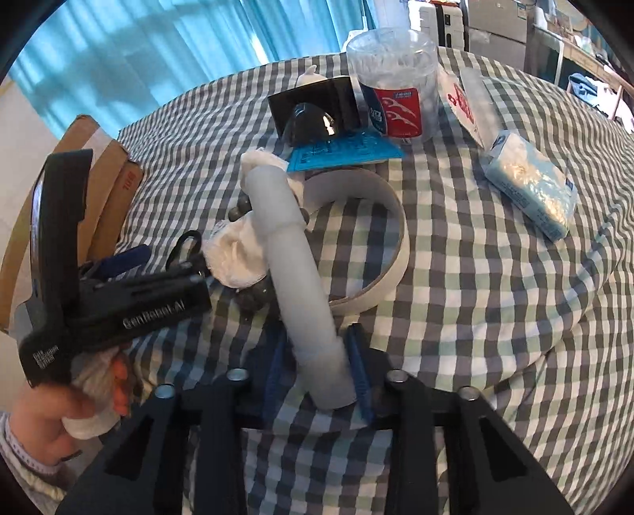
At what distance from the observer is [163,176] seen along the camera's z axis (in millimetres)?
249

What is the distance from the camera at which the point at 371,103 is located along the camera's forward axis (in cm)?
14.7

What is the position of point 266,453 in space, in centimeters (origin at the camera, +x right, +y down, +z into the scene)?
(-2.9, 11.1, 11.0)

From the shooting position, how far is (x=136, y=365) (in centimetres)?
14.2

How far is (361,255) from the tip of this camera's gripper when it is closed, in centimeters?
4.9

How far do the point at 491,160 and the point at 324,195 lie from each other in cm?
11.9

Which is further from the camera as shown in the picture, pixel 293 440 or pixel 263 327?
pixel 263 327

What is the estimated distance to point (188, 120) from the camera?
0.897 feet

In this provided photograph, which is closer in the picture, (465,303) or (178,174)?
(465,303)

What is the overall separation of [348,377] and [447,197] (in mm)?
121

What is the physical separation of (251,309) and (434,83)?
7.50 inches

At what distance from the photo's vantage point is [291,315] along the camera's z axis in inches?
4.00

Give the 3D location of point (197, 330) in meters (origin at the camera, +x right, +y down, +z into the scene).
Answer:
(-0.082, 0.045, 0.150)

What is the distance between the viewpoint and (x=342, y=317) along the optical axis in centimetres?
13.0

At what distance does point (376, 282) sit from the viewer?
0.338 ft

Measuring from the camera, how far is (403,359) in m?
0.112

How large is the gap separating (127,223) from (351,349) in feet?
0.988

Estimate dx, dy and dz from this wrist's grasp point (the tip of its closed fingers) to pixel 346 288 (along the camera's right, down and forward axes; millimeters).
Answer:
(15, -24, 4)

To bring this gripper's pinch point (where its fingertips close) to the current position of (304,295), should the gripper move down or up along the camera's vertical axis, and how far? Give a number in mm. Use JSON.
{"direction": "up", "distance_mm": 24}

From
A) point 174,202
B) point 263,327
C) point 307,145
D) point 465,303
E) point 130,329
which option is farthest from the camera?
point 174,202

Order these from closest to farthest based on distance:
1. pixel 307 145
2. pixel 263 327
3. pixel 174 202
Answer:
pixel 263 327 < pixel 307 145 < pixel 174 202

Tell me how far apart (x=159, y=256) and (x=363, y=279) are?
184 millimetres

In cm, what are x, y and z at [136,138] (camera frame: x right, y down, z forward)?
(-36.4, -25.6, 34.0)

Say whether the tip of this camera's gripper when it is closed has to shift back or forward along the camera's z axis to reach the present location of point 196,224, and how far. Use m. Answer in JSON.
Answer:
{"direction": "forward", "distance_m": 0.066}

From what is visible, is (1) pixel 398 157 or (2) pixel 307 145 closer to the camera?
(1) pixel 398 157

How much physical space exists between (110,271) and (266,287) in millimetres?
147

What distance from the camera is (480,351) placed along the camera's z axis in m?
0.099
